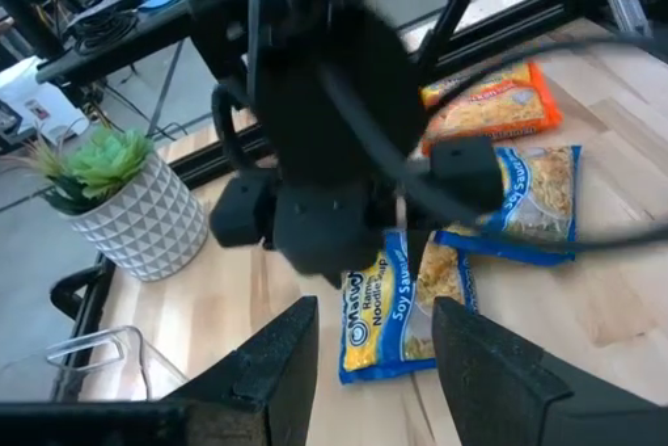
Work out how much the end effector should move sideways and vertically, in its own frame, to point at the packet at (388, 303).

right by 3.1 centimetres and down by 11.6 centimetres

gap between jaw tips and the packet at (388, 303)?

25.0 centimetres

